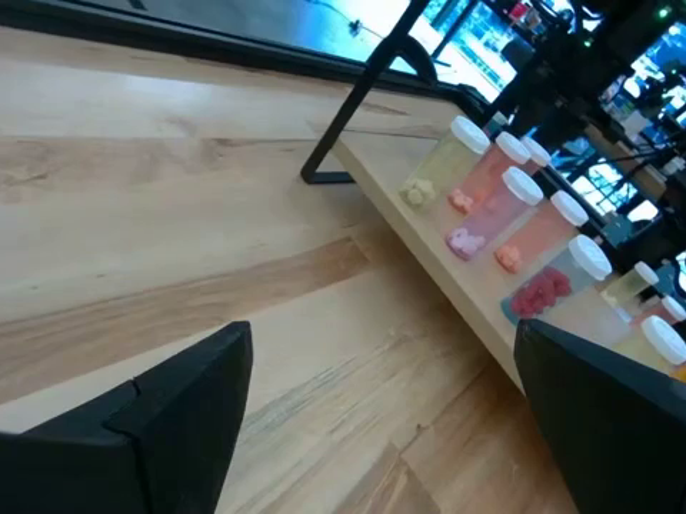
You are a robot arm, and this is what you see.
the surface at (237, 250) distance from lens (centimeters):
25.7
which farther the surface at (463, 156) or the surface at (619, 447):
surface at (463, 156)
the surface at (532, 43) distance to camera (centimeters):
48.8
depth at the surface at (353, 261) (centimeters):
31.0
